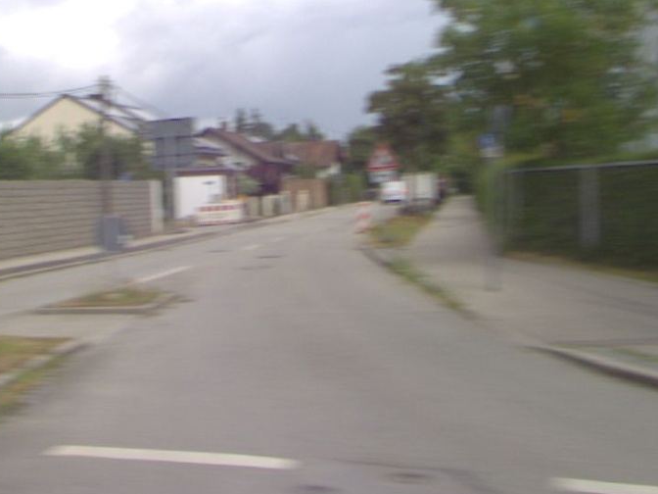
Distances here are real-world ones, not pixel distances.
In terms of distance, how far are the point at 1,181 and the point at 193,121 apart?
655 inches

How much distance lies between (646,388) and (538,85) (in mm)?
11977

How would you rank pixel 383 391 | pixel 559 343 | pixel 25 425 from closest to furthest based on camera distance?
1. pixel 25 425
2. pixel 383 391
3. pixel 559 343

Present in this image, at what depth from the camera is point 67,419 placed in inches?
274

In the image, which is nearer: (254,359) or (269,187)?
(254,359)

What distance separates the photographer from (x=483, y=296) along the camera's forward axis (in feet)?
47.5

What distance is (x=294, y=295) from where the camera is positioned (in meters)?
16.0

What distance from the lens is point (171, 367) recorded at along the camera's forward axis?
921cm

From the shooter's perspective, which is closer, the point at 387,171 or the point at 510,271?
the point at 510,271

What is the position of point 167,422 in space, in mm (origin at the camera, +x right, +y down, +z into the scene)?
(-1168, 1220, 6816)

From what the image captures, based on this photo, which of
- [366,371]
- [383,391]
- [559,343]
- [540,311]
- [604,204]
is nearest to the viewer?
[383,391]

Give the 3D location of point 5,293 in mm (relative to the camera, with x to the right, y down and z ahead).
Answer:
(-6105, 848, 17480)

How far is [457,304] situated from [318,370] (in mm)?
5259

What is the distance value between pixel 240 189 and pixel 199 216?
10871mm

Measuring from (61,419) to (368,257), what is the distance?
17688mm

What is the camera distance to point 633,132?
18379 millimetres

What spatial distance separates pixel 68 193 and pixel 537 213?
1596cm

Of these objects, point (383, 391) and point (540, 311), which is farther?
point (540, 311)

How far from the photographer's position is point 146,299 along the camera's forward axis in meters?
14.7

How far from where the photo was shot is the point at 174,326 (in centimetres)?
1218

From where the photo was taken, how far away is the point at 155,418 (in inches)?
274

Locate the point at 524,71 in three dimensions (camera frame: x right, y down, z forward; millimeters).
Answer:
(3861, -3424, 20299)

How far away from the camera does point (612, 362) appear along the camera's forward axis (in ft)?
29.0
